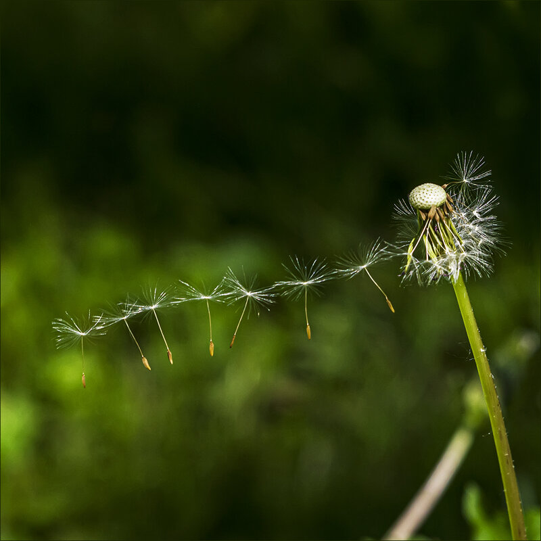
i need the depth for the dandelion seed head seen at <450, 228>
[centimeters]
17.7 centimeters.
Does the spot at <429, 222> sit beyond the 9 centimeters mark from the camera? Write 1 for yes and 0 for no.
1
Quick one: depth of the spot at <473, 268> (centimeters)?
19.1 centimeters.
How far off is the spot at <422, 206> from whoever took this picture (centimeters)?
16.9 centimeters.
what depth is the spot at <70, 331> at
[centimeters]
21.3 centimeters.
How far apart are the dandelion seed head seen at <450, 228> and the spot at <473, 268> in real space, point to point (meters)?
0.018 meters.
